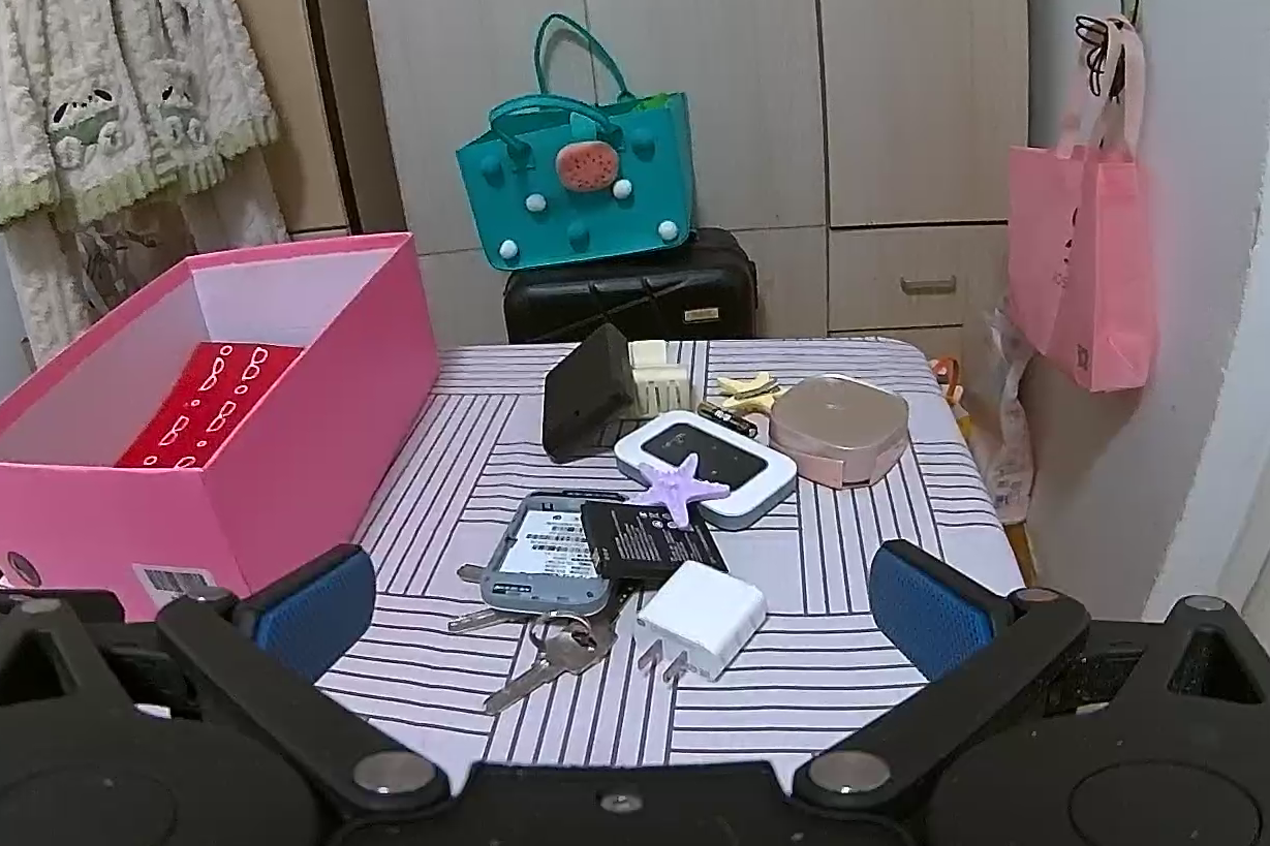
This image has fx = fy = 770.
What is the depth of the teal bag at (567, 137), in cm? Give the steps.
True size ≈ 32.2 cm
Edge pixels: (455, 153), (686, 121)
Size in the image = sqrt((686 - 455)^2 + (153 - 121)^2) = 233 px
Distance = focal length * true size / size in the image = 770 * 32.2 / 233 = 106.4 cm
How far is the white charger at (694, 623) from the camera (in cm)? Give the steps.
True size ≈ 5.0 cm
Edge pixels: (659, 668), (732, 577)
Size in the image = sqrt((732 - 659)^2 + (668 - 577)^2) = 117 px
Distance = focal length * true size / size in the image = 770 * 5.0 / 117 = 32.9 cm
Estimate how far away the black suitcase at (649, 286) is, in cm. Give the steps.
True size ≈ 35.8 cm
Edge pixels: (504, 292), (758, 282)
Size in the image = sqrt((758 - 504)^2 + (292 - 282)^2) = 254 px
Distance = focal length * true size / size in the image = 770 * 35.8 / 254 = 108.5 cm
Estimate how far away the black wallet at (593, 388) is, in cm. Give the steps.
True size ≈ 7.5 cm
Edge pixels: (541, 441), (629, 353)
Size in the image = sqrt((629 - 541)^2 + (441 - 353)^2) = 124 px
Distance = focal length * true size / size in the image = 770 * 7.5 / 124 = 46.6 cm
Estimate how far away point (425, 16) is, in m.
1.100
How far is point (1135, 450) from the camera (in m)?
0.780
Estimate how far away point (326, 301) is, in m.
0.539
